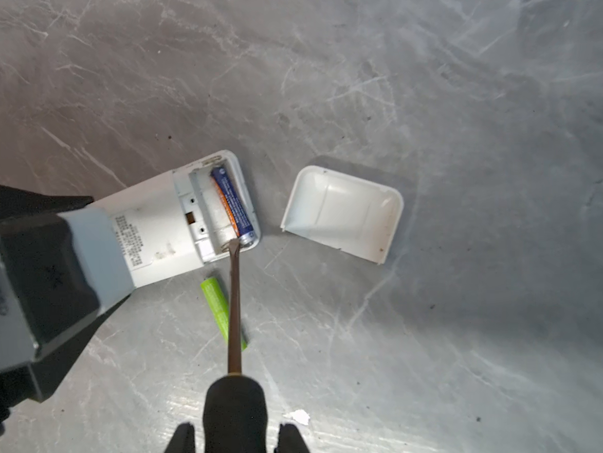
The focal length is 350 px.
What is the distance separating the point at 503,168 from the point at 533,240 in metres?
0.035

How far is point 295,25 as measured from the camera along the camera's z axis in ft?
0.691

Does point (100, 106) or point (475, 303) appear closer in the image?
point (475, 303)

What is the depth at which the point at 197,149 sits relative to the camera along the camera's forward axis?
21.0 centimetres

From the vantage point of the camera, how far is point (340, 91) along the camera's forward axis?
0.669 feet

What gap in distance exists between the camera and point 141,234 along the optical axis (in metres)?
0.187

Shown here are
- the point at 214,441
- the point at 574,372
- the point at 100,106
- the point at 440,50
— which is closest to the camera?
the point at 214,441

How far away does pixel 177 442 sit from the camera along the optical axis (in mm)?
77

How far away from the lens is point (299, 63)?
20.8 cm

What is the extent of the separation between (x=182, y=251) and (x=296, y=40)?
13.3 cm

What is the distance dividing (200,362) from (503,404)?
0.154 m

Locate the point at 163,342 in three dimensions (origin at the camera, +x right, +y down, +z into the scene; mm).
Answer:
(-86, 67, 201)

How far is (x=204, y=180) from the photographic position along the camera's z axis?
0.628ft

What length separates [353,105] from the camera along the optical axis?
0.202 metres

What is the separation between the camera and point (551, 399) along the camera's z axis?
0.587ft

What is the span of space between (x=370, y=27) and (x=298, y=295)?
0.471 feet

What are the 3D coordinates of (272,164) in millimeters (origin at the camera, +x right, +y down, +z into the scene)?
(-19, -34, 204)

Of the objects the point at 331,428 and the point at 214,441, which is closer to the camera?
the point at 214,441

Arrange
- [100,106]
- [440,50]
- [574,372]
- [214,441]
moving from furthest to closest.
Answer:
[100,106] → [440,50] → [574,372] → [214,441]

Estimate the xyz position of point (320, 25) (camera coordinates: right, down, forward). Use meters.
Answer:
(0.008, -0.107, 0.209)

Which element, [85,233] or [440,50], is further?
[440,50]

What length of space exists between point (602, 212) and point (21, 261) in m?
0.228

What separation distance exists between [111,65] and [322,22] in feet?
0.465
